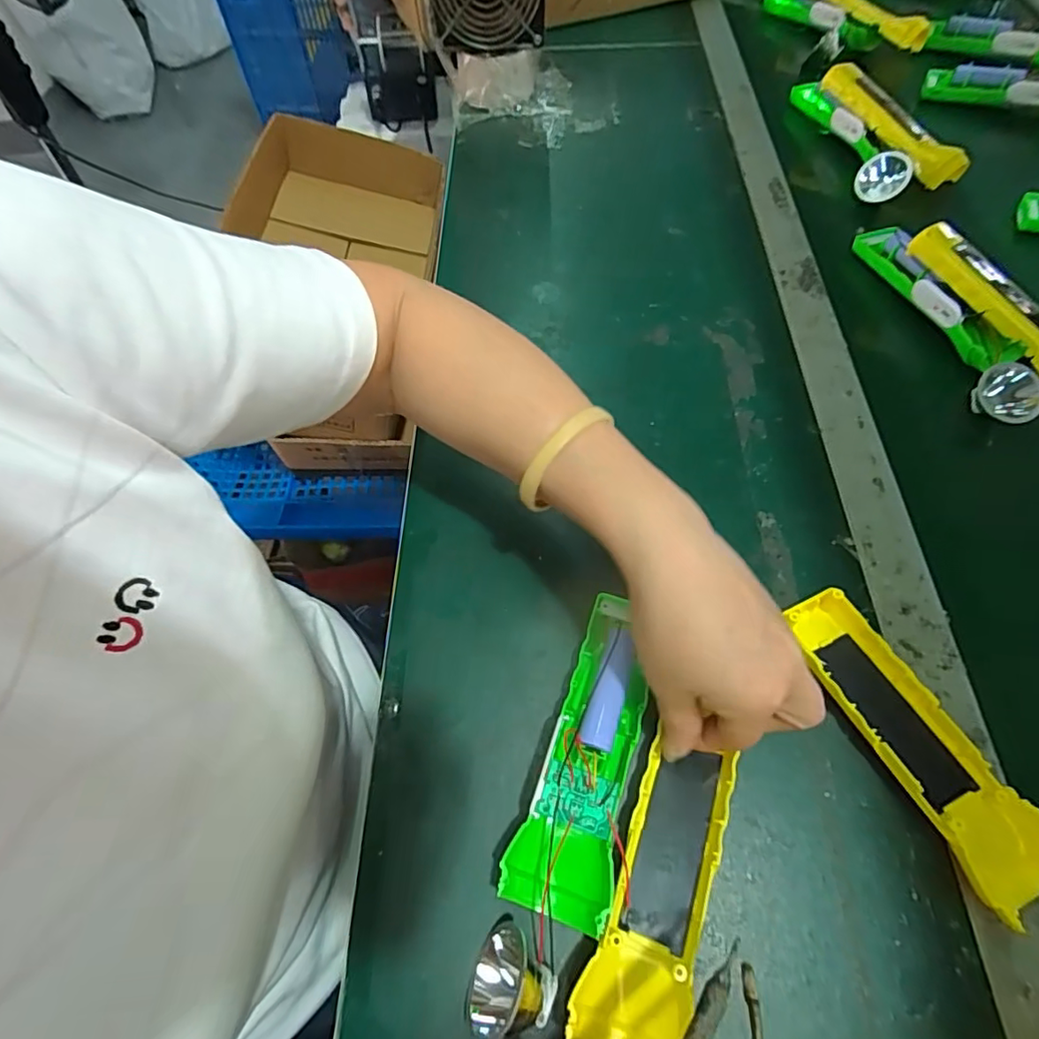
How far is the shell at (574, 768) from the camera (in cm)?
29.5
